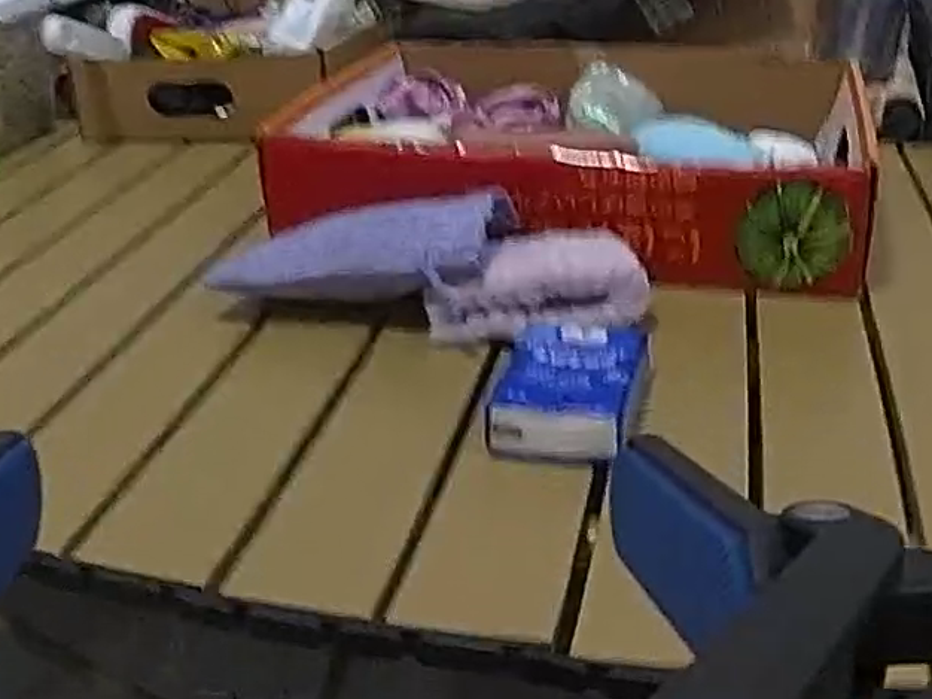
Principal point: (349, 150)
Determine the 3D coordinates of the blue tissue pack in the camera frame, defined as x forward, y left, z up, and express them in meters.
0.412, -0.089, -0.073
